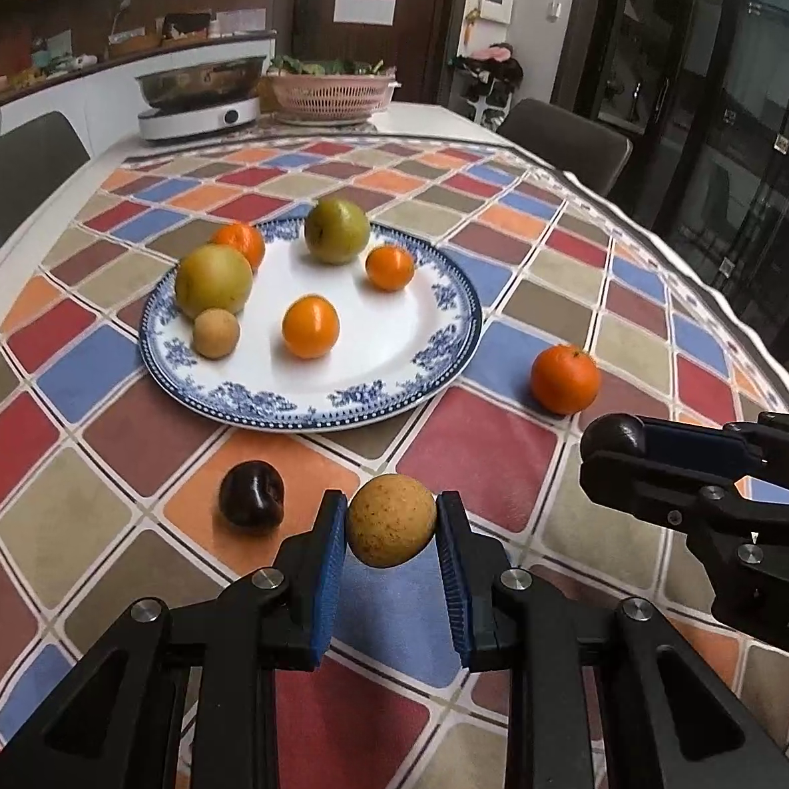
The width of the round speckled tan fruit is 1.0 in.
From the viewpoint of this photo, the round speckled tan fruit is 4.2 in away.
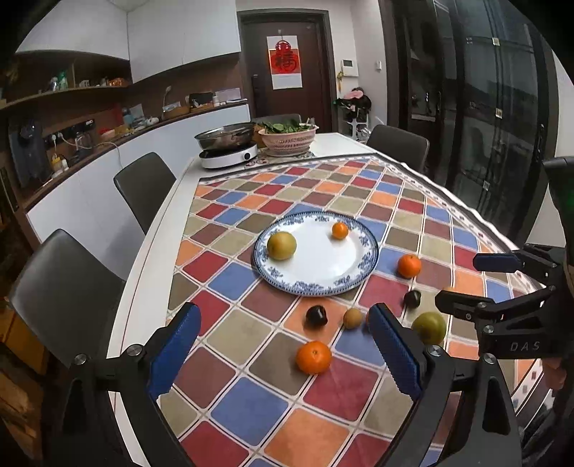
From the viewpoint of this photo, the plate is 14.4 in away.
